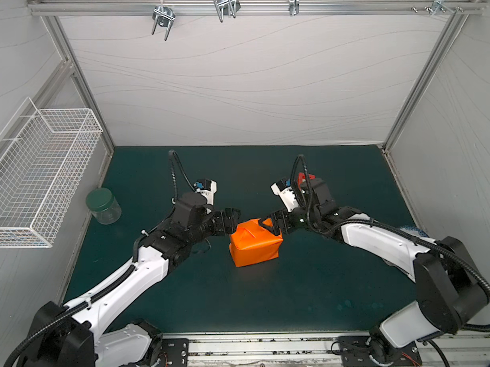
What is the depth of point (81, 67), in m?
0.991
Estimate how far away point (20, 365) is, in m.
0.420
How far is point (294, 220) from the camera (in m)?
0.772
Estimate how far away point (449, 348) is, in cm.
77.7
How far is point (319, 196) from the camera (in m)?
0.702
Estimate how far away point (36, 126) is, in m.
0.770
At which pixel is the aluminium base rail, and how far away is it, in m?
(281, 353), 0.765 m
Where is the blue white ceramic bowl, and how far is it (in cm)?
(412, 230), 93.9 cm
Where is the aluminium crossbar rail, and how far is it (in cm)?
(457, 6), 81.6 cm
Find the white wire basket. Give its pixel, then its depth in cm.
(20, 191), 70.0 cm
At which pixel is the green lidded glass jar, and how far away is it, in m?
(106, 209), 0.940 m
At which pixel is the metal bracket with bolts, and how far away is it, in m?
(440, 4), 0.786 m
